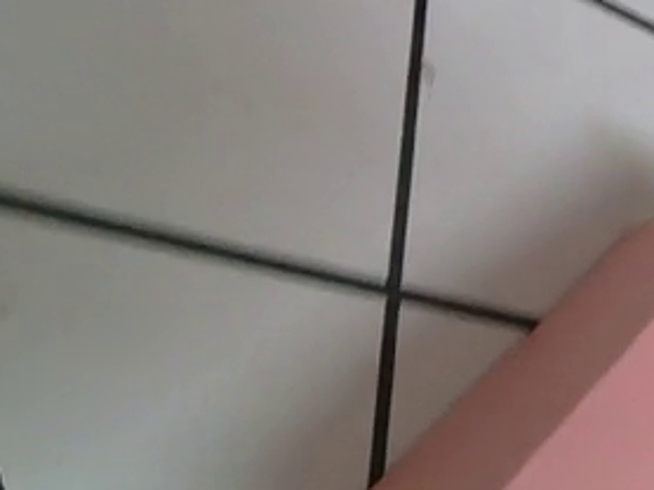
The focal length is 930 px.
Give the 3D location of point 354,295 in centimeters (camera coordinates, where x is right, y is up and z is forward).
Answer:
(0.6, -1.1, 20.5)

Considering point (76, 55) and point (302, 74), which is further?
point (302, 74)

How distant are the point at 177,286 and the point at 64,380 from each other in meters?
0.027

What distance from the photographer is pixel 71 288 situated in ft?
0.576

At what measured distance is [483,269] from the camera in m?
0.225

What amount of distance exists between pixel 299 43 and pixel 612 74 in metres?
0.104

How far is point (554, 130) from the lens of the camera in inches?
9.67

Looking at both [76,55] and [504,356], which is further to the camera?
[504,356]

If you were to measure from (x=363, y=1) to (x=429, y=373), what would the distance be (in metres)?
0.089

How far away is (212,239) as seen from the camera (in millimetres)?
191

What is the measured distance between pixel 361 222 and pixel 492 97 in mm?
55

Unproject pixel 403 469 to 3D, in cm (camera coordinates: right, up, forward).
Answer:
(1.6, -4.7, 20.0)

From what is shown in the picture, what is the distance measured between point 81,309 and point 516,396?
9.0 cm

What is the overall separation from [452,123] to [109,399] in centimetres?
10.4

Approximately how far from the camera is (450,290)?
0.219 metres

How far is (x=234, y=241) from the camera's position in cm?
19.3

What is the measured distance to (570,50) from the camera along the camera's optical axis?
0.254m

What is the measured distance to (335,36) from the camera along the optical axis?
0.214 meters

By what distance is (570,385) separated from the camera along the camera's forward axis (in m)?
0.188

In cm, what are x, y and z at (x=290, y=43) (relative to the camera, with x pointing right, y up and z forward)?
(-0.8, 4.5, 20.8)
